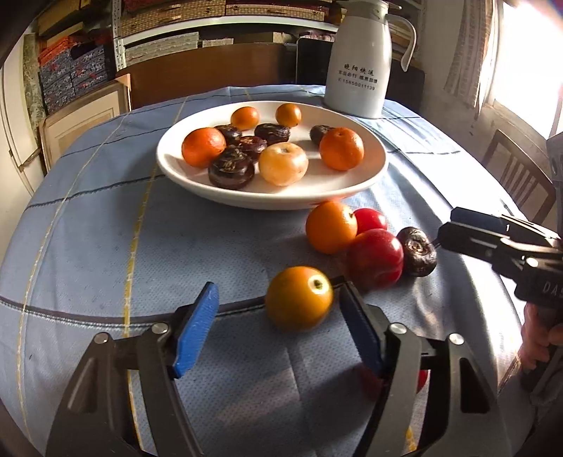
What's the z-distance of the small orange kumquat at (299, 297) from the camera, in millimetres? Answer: 101 mm
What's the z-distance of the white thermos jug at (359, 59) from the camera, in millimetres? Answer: 305 mm
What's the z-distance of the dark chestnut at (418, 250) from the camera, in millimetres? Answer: 139 mm
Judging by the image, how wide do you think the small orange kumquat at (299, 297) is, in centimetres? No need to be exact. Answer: 4 cm
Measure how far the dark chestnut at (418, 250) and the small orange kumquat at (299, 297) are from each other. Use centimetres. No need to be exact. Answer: 11 cm
